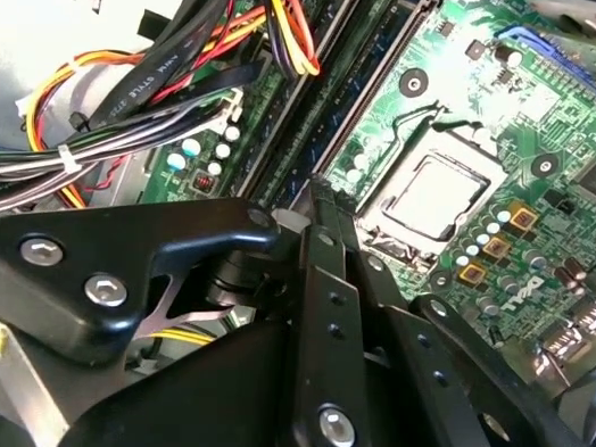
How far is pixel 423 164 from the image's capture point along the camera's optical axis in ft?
0.654

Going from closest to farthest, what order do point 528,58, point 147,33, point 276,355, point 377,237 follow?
point 276,355 → point 147,33 → point 528,58 → point 377,237

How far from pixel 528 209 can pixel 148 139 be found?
0.170 metres

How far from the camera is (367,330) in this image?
0.103m

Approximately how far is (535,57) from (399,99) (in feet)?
0.179

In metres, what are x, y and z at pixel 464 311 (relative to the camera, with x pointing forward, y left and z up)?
(0.248, -0.091, -0.048)

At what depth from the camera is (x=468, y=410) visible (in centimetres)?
7.7

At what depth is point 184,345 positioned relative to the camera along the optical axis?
0.892ft

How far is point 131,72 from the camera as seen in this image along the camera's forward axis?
126mm

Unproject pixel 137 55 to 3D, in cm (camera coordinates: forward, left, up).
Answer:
(14.4, 5.1, 5.4)

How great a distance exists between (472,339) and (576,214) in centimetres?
14.5

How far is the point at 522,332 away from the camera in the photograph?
26.1 centimetres

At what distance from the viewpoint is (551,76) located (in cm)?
18.6

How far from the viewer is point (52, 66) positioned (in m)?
0.197

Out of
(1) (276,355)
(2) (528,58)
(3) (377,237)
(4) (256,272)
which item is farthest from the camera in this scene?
(3) (377,237)

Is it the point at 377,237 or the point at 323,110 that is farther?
the point at 377,237

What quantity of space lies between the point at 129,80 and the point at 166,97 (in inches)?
0.45

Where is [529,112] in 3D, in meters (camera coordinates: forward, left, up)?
(0.193, -0.098, 0.047)

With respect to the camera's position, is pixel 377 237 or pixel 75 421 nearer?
pixel 75 421

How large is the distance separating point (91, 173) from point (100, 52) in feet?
0.204

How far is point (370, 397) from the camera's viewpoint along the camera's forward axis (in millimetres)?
80

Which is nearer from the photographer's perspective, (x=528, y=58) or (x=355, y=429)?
(x=355, y=429)
